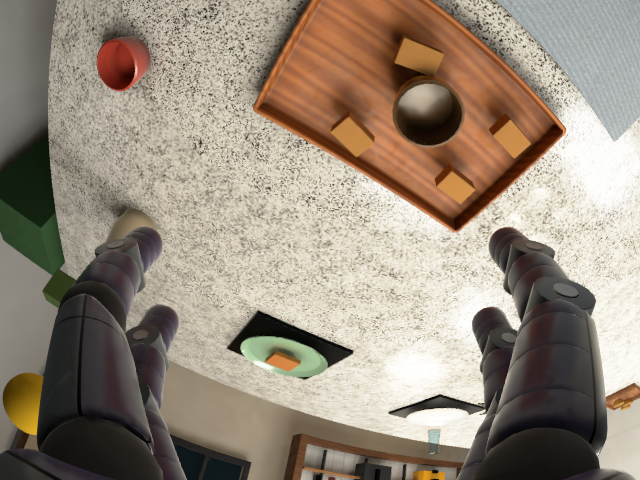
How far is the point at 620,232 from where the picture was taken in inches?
22.07

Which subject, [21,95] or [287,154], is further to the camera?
[21,95]

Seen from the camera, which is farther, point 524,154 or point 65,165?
point 65,165

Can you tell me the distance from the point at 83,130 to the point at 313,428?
141.79 inches

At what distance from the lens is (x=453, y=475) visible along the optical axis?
3.203 meters

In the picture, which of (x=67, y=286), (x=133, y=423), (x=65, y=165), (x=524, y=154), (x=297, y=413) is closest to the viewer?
(x=133, y=423)

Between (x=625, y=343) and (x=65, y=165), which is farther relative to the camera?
(x=625, y=343)

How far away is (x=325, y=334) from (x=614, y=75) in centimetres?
102.2

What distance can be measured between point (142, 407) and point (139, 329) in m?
0.097

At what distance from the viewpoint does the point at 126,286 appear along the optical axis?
96 mm

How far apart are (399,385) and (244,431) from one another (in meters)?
2.395

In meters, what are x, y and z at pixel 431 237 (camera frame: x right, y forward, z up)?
(0.241, 0.681, 0.005)

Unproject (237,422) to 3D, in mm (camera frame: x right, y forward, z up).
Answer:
(-843, 2917, -1864)

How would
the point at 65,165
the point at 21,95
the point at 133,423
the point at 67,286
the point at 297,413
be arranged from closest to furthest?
the point at 133,423 < the point at 67,286 < the point at 65,165 < the point at 21,95 < the point at 297,413

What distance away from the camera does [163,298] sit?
106.1 centimetres

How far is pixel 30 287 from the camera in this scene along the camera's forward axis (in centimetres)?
154.8

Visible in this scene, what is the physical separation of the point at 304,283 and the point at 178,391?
2.757 metres

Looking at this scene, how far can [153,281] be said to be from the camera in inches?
39.20

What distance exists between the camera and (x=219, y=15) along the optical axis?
42.7cm

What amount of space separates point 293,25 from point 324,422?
12.540 ft

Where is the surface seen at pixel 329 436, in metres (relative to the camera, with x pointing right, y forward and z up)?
(0.109, 3.289, -2.251)

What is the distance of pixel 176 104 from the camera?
21.71 inches

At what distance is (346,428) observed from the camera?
3.449 m
